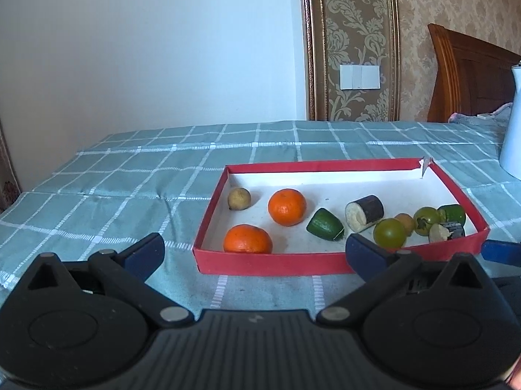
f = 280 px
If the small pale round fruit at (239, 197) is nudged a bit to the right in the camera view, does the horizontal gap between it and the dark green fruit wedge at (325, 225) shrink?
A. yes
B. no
A

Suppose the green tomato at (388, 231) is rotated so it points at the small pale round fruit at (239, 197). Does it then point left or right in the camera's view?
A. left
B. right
A

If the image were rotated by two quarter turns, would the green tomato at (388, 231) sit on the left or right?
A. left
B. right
A

